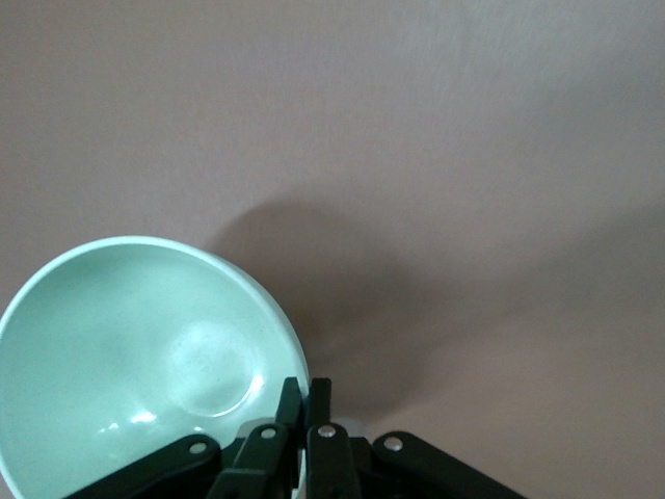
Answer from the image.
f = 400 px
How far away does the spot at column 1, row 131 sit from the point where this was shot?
23.2 cm
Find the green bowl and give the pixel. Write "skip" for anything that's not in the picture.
column 136, row 355
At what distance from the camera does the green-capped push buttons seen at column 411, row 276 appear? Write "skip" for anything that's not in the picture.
skip
